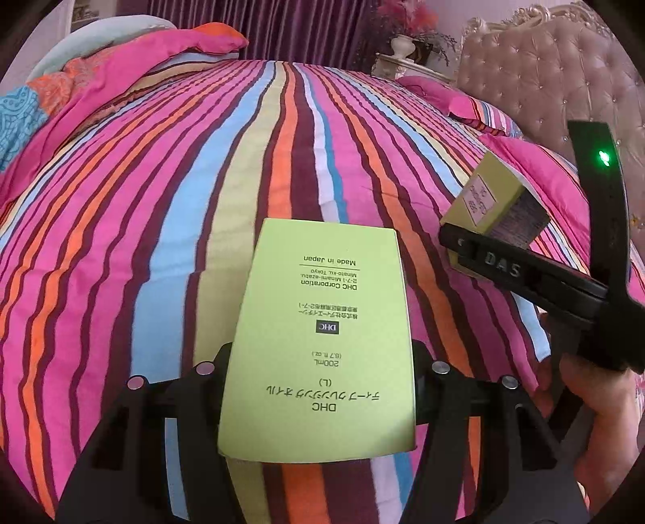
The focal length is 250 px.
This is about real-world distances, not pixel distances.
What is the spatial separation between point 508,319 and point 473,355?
0.188 feet

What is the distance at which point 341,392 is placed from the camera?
2.55 inches

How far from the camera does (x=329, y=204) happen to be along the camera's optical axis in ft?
0.613

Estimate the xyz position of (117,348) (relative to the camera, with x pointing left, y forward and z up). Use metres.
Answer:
(0.108, 0.091, -0.045)

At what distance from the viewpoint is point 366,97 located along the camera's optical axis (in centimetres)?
49.5

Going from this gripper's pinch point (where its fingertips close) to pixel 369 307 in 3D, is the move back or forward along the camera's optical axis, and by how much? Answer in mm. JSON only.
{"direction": "back", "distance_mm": 50}

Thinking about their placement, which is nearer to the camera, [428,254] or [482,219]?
[482,219]

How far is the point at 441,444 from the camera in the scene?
45 mm

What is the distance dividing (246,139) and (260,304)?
0.724 ft

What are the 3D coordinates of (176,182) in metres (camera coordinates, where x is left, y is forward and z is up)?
(0.122, 0.173, 0.067)

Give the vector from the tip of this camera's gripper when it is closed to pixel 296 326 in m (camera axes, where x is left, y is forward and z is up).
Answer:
(0.008, -0.055, 0.015)

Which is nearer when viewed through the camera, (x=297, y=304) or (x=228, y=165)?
(x=297, y=304)

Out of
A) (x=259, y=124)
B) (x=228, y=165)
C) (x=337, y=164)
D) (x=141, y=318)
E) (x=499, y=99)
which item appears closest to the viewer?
(x=141, y=318)

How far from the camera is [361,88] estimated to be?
0.576 m

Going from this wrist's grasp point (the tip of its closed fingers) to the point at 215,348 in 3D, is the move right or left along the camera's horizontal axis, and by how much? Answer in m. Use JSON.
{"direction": "left", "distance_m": 0.051}

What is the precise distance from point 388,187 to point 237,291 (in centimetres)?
16.7

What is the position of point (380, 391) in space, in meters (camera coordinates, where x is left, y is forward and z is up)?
(-0.017, 0.066, -0.039)

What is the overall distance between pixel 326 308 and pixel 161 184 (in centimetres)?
18.3

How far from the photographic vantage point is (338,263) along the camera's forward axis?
90 mm

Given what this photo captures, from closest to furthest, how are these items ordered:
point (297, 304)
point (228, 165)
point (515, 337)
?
point (297, 304)
point (515, 337)
point (228, 165)

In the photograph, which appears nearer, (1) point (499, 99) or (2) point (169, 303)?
(2) point (169, 303)

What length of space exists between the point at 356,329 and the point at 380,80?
3.940 feet

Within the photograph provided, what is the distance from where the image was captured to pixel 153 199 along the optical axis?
6.20 inches

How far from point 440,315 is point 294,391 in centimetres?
11.5

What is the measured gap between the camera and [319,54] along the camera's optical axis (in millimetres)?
1722

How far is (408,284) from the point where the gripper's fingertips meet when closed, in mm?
64

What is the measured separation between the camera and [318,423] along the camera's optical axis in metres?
0.060
